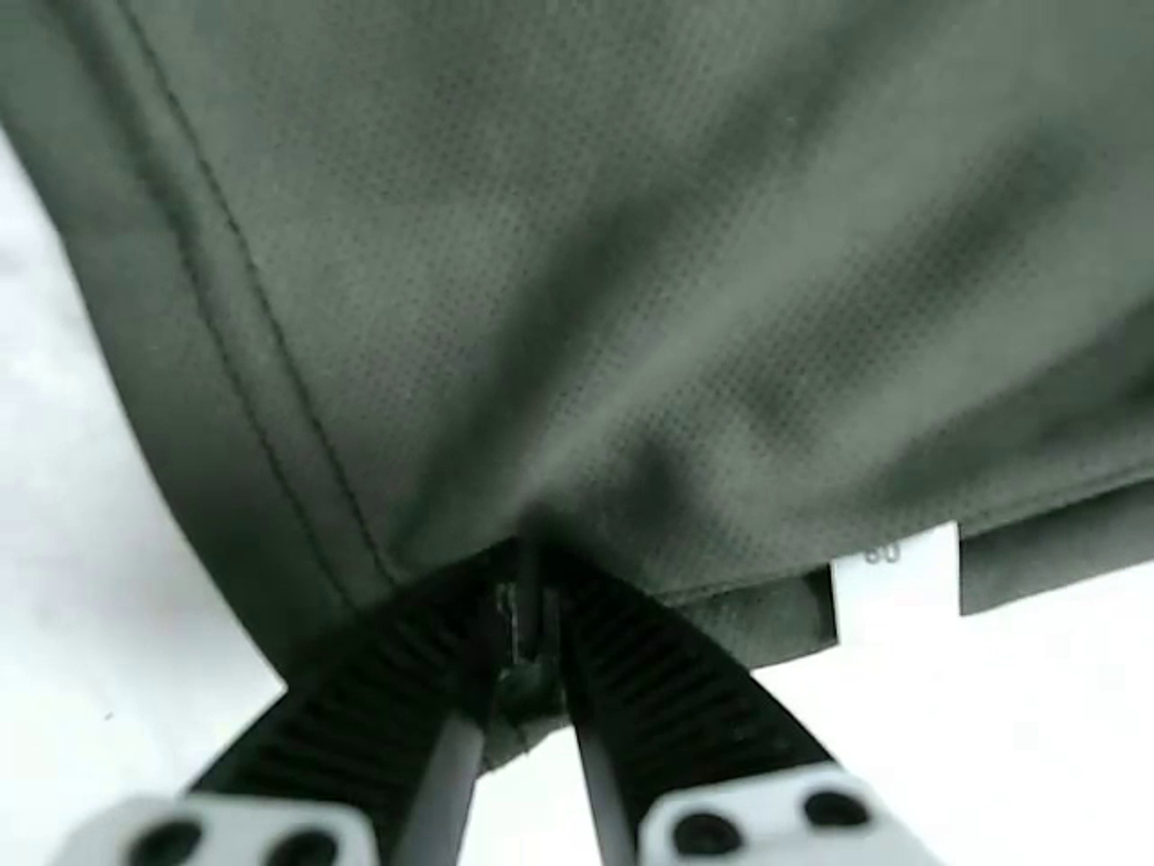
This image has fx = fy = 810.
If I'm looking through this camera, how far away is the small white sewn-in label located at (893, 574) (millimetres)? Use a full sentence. The camera is separated from the small white sewn-in label located at (893, 574) by 126 millimetres.
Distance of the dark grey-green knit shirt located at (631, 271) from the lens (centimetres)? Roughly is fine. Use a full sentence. The z-distance from the camera to the dark grey-green knit shirt located at (631, 271) is 11 centimetres.
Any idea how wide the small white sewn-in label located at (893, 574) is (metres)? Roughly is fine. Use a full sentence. Width-wise, the small white sewn-in label located at (893, 574) comes in at 0.02 metres.
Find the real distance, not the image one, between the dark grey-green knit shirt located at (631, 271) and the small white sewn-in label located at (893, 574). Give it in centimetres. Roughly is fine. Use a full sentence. The straight-line distance between the dark grey-green knit shirt located at (631, 271) and the small white sewn-in label located at (893, 574) is 6 centimetres.
